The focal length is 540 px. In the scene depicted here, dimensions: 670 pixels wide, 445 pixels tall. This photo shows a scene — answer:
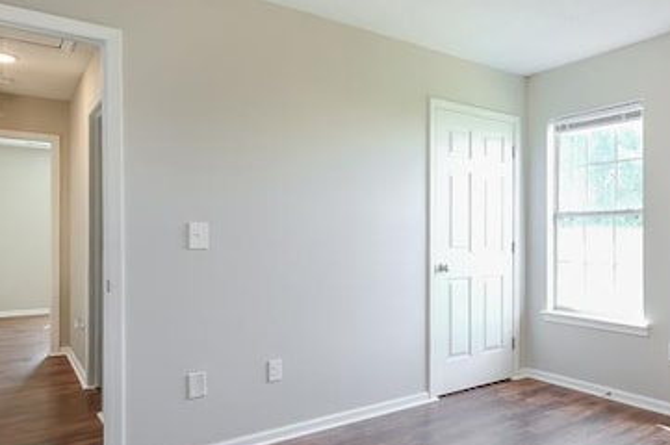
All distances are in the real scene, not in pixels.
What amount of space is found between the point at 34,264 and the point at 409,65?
23.8ft

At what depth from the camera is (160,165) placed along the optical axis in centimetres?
303

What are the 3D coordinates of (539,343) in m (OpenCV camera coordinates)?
(1.74, 1.04, 4.32)

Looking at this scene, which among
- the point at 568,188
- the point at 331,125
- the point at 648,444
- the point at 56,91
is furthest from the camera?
the point at 56,91

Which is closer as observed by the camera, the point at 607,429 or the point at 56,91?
the point at 607,429

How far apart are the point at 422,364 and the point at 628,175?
2.08 metres

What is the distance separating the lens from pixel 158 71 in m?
3.04

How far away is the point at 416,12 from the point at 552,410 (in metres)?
2.80

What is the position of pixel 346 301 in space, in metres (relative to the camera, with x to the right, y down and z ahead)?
(0.09, 0.52, 3.58)

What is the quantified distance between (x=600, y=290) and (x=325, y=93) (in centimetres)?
252

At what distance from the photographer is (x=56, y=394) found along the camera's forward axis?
4.56m

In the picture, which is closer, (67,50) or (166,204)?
(166,204)

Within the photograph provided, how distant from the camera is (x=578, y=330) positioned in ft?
13.0

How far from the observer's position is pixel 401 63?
385cm

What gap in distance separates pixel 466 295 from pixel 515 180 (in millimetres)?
1100

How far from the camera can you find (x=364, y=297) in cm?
365

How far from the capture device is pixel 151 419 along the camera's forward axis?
9.69 ft

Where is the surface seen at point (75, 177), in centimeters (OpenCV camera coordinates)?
(-237, -41, 562)

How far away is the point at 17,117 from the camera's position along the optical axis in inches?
235

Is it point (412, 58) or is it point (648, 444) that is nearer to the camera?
point (648, 444)

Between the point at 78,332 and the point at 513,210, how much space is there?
4018mm

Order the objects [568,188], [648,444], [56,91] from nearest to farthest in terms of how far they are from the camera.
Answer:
[648,444] < [568,188] < [56,91]

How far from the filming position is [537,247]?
4.35m
